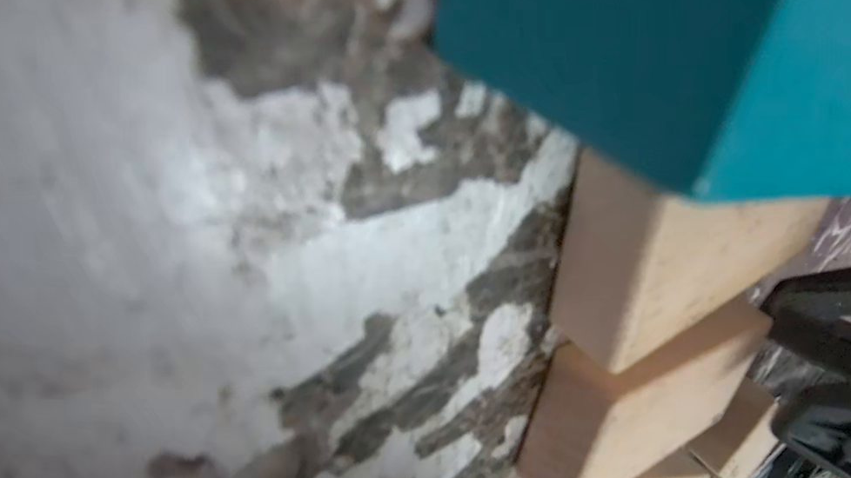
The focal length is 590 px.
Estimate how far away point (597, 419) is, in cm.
9.6
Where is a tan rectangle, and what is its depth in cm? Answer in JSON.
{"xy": [610, 422], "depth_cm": 9.6}
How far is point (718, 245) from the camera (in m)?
0.085
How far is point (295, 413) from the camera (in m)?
0.067
